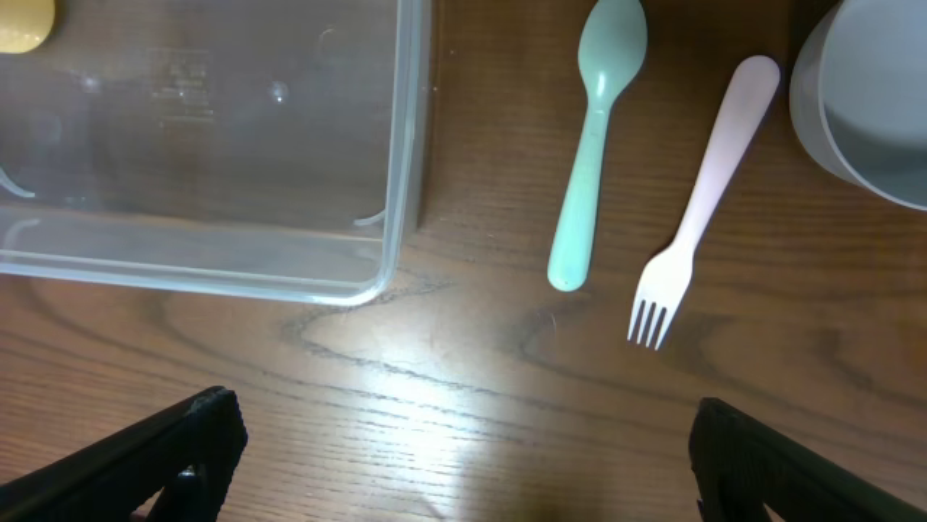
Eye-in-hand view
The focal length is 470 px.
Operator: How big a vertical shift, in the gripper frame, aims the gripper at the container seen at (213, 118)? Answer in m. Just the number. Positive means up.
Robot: 0.032
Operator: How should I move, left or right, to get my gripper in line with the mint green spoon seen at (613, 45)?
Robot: right
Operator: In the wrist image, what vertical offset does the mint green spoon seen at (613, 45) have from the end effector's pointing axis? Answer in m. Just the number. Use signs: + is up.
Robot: 0.071
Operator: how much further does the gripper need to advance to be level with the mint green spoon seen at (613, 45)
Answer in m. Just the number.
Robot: 0.190
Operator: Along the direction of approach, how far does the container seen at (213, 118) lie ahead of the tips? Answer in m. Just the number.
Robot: 0.212
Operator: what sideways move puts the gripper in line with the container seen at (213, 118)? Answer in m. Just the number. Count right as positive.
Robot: -0.146
